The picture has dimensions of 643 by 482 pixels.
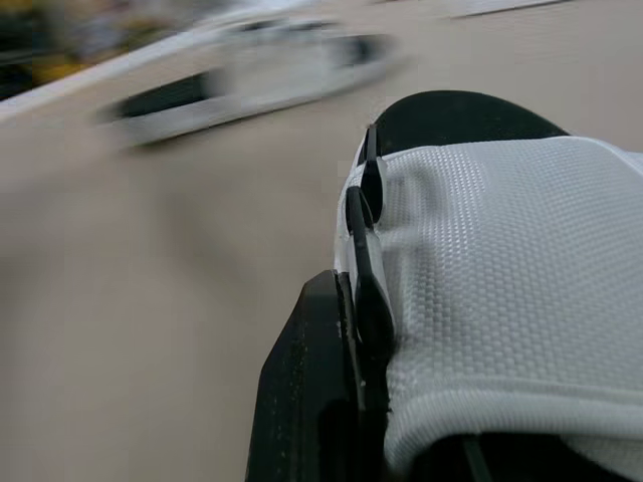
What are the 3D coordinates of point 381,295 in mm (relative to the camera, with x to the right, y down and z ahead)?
(9, 8, 63)

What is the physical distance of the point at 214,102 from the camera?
0.29 m

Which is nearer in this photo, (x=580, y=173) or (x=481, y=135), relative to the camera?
(x=580, y=173)

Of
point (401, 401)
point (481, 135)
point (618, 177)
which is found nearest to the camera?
point (401, 401)

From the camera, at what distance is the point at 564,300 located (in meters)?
0.06

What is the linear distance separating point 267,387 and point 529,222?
0.05 meters

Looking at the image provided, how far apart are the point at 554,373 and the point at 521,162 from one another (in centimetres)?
4.9

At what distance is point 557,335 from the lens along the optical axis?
58 millimetres

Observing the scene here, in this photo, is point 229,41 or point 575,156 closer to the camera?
point 575,156

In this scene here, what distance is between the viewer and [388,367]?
2.43 inches

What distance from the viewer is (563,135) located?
0.341ft

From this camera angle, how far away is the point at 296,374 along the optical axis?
0.06 meters

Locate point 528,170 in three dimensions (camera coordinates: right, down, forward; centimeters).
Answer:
(4.4, -1.6, 8.4)

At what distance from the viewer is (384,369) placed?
0.06 metres

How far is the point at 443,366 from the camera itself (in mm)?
58

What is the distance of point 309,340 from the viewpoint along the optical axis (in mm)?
61

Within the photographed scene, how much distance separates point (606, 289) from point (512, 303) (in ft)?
0.05

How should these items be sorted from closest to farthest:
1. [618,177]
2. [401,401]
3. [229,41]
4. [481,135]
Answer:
1. [401,401]
2. [618,177]
3. [481,135]
4. [229,41]

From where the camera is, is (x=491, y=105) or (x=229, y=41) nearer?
(x=491, y=105)

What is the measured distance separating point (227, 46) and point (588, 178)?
264 millimetres

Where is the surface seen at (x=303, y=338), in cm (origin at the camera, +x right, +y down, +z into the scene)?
(-0.3, 1.5, 6.2)
